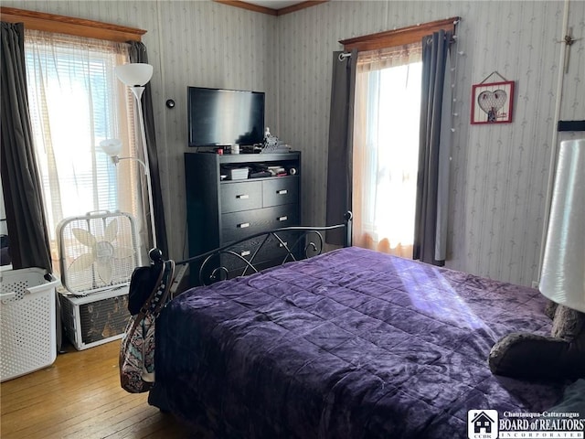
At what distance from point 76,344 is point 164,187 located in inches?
61.3

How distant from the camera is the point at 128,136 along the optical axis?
3719 millimetres

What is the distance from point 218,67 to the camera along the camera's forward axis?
435 cm

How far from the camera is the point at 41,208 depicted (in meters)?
3.14

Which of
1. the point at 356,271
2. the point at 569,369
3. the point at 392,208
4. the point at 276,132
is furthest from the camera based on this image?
the point at 276,132

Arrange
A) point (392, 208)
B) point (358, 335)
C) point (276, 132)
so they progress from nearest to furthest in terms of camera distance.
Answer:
point (358, 335), point (392, 208), point (276, 132)

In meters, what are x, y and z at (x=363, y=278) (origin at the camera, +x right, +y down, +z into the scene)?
(0.41, 0.34, 2.54)

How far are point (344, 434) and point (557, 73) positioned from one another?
276cm

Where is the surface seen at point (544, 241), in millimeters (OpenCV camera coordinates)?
(1726, 153, 3029)

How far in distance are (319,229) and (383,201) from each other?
115 cm

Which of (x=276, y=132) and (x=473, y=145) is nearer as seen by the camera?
(x=473, y=145)

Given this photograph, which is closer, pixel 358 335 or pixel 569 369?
pixel 569 369

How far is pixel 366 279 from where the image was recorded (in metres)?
2.52

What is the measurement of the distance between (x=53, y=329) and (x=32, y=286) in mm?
402

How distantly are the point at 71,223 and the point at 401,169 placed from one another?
2651 millimetres

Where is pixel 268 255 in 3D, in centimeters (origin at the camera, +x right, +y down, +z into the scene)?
(-24, 35, 430)

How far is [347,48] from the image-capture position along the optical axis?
13.4 feet

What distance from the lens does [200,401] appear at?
195 centimetres

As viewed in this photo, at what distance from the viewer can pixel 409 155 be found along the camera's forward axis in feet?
12.2

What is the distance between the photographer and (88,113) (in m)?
3.45

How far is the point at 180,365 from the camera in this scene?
2.06 meters

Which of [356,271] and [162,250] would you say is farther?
[162,250]

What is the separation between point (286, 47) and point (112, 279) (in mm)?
2946
